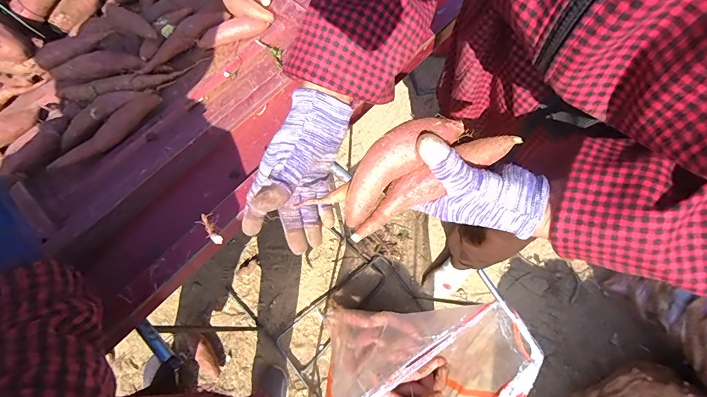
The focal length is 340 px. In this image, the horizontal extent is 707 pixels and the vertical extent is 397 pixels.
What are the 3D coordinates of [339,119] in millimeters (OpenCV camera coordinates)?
(-13, -76, 327)

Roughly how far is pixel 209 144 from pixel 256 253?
2.412ft

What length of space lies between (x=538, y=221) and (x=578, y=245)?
0.035 meters

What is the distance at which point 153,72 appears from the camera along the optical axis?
0.652 meters

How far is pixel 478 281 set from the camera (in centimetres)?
116.8

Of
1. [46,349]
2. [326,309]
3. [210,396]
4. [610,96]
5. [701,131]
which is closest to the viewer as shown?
[701,131]

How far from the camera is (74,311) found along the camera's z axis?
1.082 ft

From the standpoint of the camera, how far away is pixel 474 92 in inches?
18.36

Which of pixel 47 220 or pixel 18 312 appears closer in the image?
pixel 18 312

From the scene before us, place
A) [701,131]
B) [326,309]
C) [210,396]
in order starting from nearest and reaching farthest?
[701,131] < [210,396] < [326,309]

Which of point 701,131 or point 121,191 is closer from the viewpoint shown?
point 701,131

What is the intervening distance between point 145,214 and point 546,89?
647 mm

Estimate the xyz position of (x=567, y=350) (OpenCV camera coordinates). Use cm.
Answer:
(72.6, 51.5, 115.1)

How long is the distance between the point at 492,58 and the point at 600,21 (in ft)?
0.880

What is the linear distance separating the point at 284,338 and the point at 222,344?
232 millimetres

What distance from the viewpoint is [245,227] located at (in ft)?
1.157

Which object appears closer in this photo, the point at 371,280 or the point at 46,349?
the point at 46,349

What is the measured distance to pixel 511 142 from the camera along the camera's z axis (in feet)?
1.031

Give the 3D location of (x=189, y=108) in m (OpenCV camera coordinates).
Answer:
(-0.305, -0.167, 0.634)

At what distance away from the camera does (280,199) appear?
0.281m

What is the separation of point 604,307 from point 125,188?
1432mm

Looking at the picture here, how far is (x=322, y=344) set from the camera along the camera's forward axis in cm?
115.2

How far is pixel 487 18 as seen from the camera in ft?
1.235
